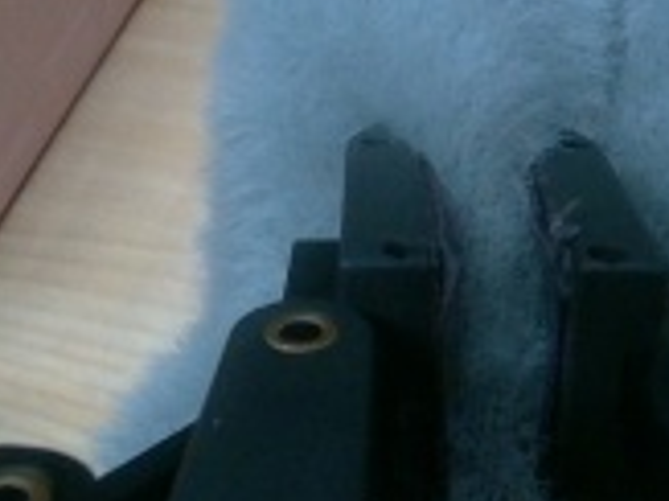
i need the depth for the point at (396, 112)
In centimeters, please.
Somewhere near 10.6 cm.
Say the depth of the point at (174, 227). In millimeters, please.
Maybe 262 mm.
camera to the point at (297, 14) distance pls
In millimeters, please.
Looks like 119 mm.
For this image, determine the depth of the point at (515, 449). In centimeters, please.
It's about 8.9 cm away.
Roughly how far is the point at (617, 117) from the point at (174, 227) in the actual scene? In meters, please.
Just about 0.177 m.
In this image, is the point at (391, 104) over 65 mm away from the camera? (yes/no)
Yes
